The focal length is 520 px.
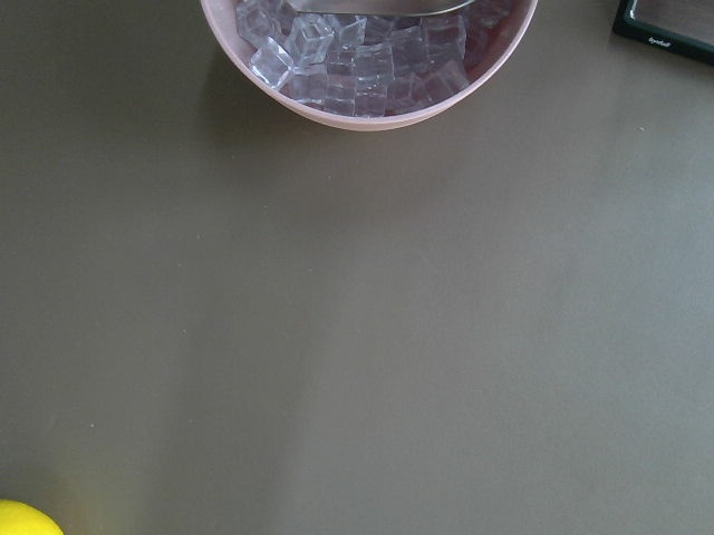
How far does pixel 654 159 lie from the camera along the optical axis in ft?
1.258

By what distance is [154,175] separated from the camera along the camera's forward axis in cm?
38.4

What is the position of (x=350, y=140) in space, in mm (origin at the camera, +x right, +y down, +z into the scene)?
(-6, -93, 385)

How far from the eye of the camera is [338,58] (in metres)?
0.331

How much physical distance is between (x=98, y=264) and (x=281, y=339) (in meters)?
0.146

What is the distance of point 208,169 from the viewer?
0.384 metres

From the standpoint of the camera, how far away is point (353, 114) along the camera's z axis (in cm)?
33.1

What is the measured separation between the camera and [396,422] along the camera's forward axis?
373 millimetres

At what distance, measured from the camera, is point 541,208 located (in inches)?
15.02

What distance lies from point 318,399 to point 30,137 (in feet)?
0.954

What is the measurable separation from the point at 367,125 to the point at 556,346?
21.2 cm

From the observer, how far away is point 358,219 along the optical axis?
0.382m

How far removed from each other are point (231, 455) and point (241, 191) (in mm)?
193

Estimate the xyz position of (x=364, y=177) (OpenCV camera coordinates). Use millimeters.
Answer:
(4, -66, 383)

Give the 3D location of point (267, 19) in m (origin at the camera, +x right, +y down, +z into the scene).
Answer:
(-0.058, -0.157, 0.327)

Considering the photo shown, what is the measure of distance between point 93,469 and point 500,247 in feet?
1.106

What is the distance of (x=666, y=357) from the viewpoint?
1.230 ft

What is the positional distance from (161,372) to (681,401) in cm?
37.8
